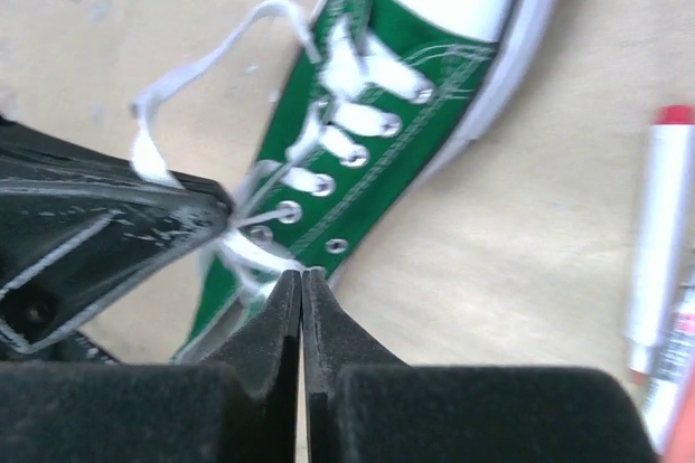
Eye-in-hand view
Lengthwise, the pen seen at (x=675, y=132) comes in at around 10.6 cm.
The metal eyelet seen at (x=285, y=205) sits 19.9 cm from the camera.
The depth of the green canvas sneaker seen at (x=421, y=38) is 18.0 cm.
